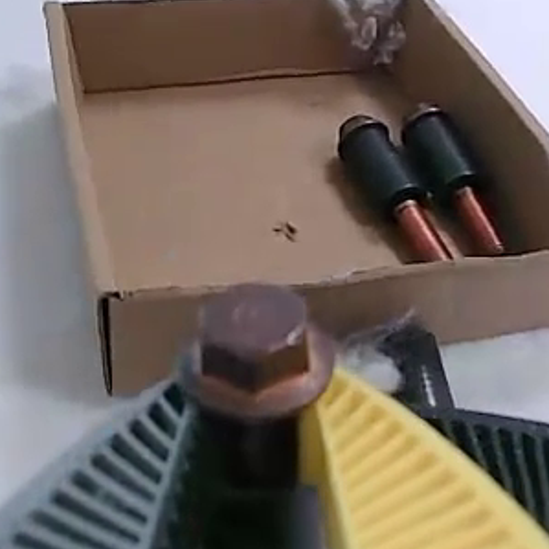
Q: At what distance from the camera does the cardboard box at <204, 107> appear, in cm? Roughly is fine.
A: The camera is 38 centimeters from the cardboard box at <204, 107>.
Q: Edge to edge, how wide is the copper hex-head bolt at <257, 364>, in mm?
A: Around 20 millimeters, I'd say.
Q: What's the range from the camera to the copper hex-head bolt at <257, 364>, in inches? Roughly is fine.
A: Around 4 inches.
